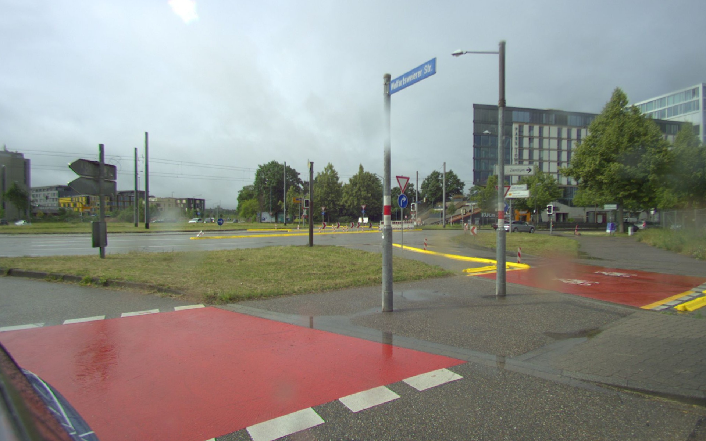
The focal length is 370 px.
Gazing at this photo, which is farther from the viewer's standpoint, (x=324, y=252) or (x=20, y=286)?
(x=324, y=252)

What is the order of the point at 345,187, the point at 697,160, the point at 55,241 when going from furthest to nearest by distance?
1. the point at 345,187
2. the point at 697,160
3. the point at 55,241

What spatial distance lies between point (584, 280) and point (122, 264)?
1157 cm

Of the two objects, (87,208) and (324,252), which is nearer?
(324,252)

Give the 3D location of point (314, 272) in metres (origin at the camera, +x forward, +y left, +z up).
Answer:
(8.57, 0.76, -1.22)

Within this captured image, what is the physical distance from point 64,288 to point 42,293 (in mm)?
362

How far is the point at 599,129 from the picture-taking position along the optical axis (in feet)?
124

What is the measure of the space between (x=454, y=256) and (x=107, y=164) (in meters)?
12.1

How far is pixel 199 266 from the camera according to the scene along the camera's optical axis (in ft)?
31.9

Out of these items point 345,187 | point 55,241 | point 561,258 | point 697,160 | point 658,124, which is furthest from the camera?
point 345,187

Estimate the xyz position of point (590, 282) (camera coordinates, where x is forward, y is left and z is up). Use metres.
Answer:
(8.11, -5.37, -1.36)

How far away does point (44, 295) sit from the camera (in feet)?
22.1

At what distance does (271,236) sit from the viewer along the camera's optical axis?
2540cm

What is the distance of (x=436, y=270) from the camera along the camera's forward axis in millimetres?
9129

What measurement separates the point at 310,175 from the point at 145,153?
2471 cm

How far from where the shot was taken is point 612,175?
3486cm

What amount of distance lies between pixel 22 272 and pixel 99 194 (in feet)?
9.49

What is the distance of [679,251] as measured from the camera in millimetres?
15783

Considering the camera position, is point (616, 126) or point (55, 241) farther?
point (616, 126)

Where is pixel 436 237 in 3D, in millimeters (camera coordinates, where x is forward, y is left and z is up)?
(15759, -3835, -751)

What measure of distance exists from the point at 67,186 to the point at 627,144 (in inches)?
1678

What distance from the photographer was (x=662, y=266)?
11351mm

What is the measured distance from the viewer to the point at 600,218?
6753 cm
